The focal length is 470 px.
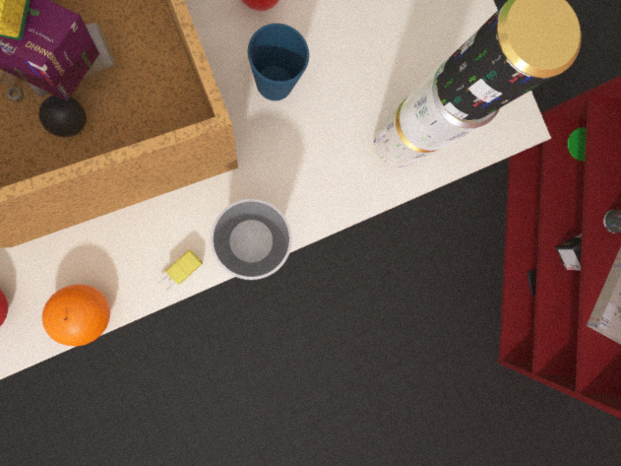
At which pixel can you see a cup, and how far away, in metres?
[278, 59], 0.632 metres

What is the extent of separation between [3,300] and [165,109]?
0.303 m

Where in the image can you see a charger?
(183,267)

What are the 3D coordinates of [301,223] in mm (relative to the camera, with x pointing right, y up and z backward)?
(-12, 14, -649)

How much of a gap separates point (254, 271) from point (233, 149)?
14.5cm

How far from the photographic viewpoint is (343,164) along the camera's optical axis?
66.0 cm

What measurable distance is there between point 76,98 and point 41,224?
18.3 cm

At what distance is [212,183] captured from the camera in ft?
2.086

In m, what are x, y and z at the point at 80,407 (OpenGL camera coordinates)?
(-0.597, -0.451, -1.245)

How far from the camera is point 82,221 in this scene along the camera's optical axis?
1.978 feet

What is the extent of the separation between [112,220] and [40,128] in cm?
14.5

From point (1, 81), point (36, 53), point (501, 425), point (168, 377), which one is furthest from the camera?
point (501, 425)

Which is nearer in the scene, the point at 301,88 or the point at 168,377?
the point at 301,88

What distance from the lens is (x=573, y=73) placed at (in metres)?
1.464

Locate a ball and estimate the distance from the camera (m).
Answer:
(62, 116), 0.566 m

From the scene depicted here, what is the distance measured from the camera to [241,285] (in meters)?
1.308

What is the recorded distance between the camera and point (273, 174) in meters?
0.647

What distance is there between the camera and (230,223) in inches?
23.35

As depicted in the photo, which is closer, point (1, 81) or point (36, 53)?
point (36, 53)

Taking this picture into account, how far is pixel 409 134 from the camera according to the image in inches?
21.22
